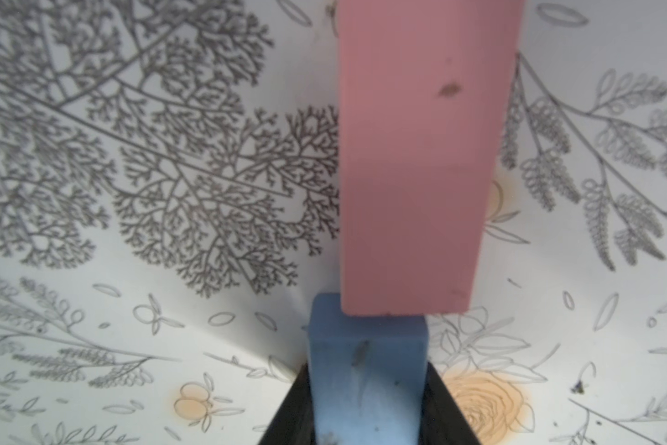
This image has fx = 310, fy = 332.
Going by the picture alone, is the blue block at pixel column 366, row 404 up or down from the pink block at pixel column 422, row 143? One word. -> down
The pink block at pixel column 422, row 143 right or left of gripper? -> right
